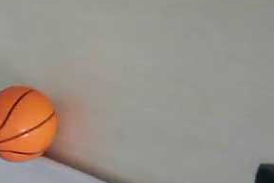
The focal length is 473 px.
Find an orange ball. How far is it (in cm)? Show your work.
Location: (18, 121)
Edges: (19, 86), (19, 161)
Size in the image = 161 − 86 = 75 px
Actual size ≈ 5.4 cm
Distance from the camera = focal length × actual size ÷ size in the image = 473 × 5.4 ÷ 75 = 34.1 cm
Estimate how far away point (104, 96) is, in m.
0.345
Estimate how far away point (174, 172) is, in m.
0.295
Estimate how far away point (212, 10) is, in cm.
28.8
